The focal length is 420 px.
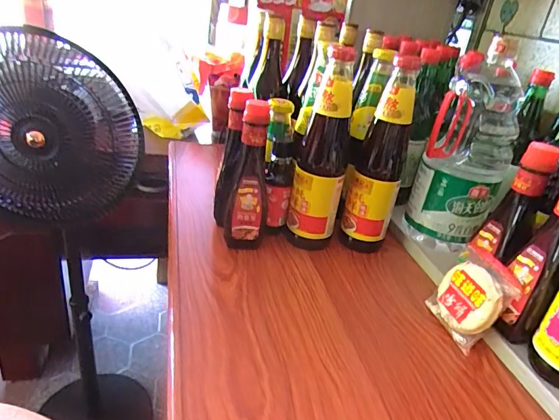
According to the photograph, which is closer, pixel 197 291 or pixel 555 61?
pixel 197 291

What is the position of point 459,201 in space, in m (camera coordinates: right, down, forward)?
(0.258, -0.012, 0.598)

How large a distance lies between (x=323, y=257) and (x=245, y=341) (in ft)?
0.709

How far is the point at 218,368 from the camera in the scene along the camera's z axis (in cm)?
39.4

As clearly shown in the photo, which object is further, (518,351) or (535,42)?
(535,42)

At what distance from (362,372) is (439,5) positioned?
110.4 centimetres

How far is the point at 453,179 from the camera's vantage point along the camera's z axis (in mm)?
598

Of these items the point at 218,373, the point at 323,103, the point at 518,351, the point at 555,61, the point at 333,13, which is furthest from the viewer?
the point at 333,13

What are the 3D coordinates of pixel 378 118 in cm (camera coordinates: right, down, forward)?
(14.0, -12.8, 58.7)

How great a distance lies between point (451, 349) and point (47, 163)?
68.0 cm

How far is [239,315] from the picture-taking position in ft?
1.491

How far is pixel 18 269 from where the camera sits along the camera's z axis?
118.1 cm

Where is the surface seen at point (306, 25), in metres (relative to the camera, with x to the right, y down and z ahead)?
(0.060, -0.414, 0.934)

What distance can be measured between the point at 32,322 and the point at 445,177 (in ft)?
4.038

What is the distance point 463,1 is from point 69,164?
3.536 ft

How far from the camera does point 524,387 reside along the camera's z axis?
0.443 metres

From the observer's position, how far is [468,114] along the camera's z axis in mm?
605

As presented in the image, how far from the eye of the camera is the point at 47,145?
2.314 ft

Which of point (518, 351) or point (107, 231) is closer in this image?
point (518, 351)

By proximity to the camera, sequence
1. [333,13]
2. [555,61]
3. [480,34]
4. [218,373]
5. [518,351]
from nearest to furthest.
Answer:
1. [218,373]
2. [518,351]
3. [555,61]
4. [480,34]
5. [333,13]

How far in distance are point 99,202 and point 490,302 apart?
2.085 feet

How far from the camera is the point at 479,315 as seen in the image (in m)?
0.462

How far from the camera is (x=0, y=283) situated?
3.927ft
